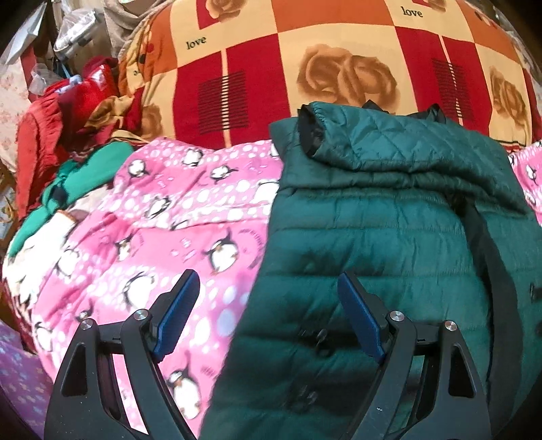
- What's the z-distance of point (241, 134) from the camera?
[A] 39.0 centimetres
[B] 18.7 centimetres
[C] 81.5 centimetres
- A
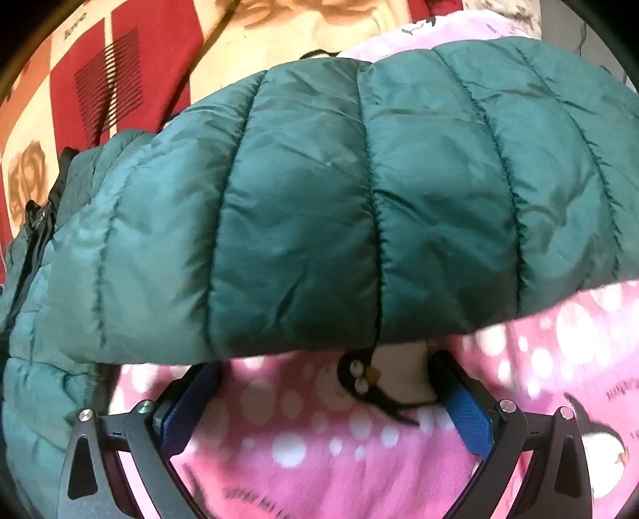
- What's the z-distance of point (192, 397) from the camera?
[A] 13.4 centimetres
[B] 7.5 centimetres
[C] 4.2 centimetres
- B
